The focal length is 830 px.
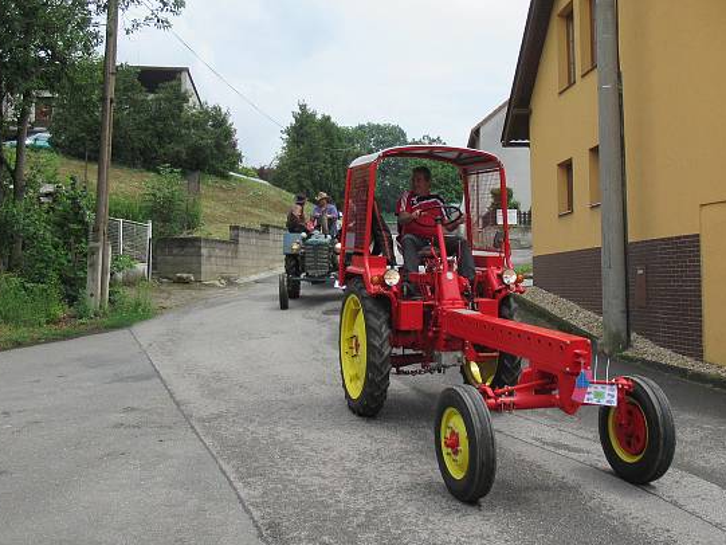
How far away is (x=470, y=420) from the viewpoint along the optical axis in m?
4.71

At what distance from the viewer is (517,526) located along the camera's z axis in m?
4.46

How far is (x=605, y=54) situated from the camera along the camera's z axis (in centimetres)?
985

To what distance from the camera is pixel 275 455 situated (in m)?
5.98

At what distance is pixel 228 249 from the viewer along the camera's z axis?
21760mm

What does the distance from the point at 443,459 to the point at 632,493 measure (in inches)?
46.1

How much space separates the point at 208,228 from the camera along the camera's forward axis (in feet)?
83.1

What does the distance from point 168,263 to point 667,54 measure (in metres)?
13.4

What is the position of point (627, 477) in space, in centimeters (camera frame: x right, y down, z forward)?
(166, 129, 519)

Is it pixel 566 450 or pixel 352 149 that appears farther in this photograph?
pixel 352 149

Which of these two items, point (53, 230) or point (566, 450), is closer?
point (566, 450)

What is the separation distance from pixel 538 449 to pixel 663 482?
1.04 m

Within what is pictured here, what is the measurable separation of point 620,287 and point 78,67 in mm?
10272

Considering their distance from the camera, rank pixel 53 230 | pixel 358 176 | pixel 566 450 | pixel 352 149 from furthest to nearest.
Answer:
pixel 352 149 > pixel 53 230 > pixel 358 176 > pixel 566 450

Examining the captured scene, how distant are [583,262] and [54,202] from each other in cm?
968

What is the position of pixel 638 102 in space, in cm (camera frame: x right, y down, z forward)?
(380, -234, 1113)

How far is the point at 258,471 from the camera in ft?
18.3

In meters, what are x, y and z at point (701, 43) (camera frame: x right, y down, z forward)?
(4.09, -2.77, 9.67)

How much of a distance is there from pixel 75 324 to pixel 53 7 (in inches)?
205

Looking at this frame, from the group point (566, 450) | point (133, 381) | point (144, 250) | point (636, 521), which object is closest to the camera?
point (636, 521)

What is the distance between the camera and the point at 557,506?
477cm

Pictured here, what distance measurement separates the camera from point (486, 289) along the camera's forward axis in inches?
283

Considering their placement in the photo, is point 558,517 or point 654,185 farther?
point 654,185
